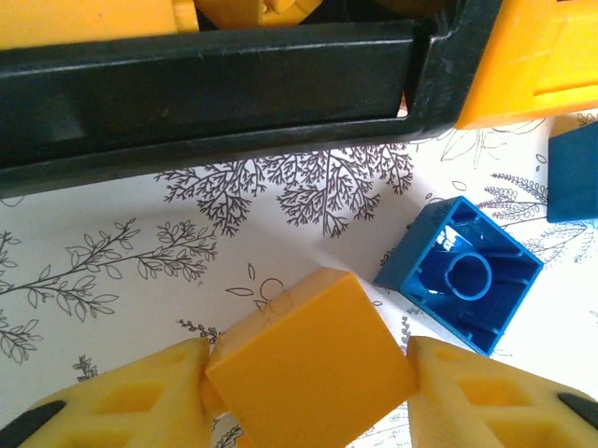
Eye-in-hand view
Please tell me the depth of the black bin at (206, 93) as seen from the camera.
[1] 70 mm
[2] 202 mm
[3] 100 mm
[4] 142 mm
1

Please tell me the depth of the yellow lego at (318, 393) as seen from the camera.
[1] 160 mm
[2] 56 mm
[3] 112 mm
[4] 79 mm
4

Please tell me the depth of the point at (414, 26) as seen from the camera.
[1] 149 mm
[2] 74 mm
2

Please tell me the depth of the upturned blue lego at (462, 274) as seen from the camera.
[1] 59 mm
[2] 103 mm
2

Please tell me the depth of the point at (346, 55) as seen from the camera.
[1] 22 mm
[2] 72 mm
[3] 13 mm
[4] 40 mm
2

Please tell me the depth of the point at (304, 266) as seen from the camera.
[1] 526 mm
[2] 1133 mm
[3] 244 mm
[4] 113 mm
4

